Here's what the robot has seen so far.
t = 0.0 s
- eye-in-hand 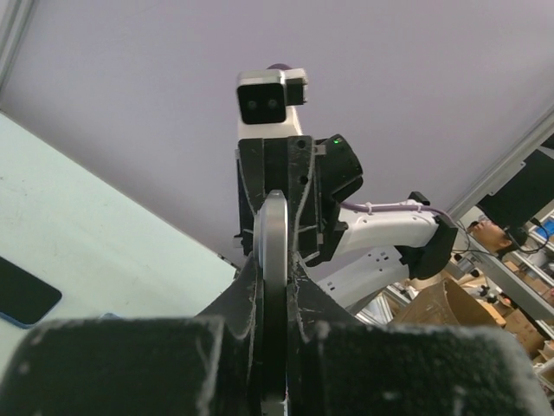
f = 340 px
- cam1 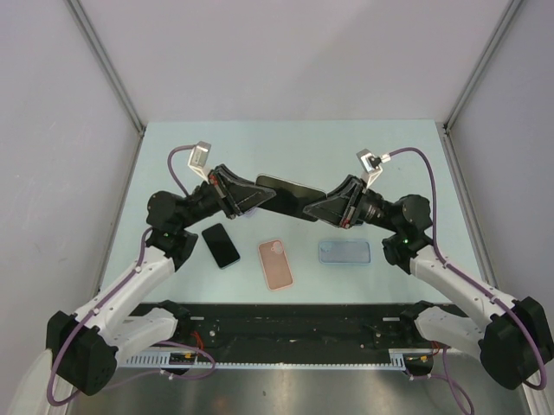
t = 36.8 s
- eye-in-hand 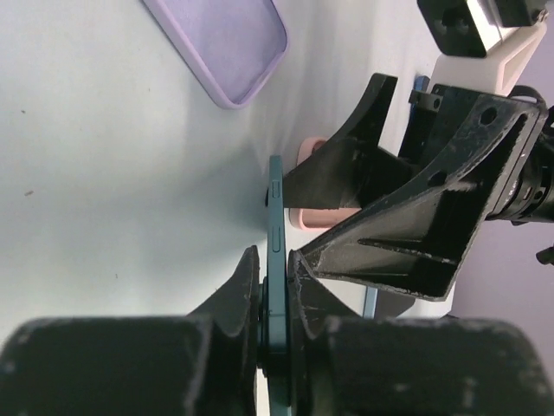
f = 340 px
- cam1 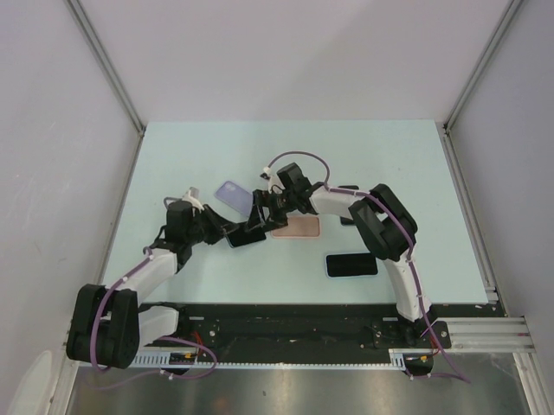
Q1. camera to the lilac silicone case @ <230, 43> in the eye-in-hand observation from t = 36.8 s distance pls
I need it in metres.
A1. 0.199 metres

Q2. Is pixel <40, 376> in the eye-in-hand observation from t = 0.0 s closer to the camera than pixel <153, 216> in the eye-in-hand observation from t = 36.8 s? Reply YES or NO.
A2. YES

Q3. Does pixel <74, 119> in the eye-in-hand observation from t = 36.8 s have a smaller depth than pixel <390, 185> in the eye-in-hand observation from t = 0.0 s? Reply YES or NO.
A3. YES

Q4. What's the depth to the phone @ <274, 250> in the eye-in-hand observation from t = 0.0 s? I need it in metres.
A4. 0.105 metres

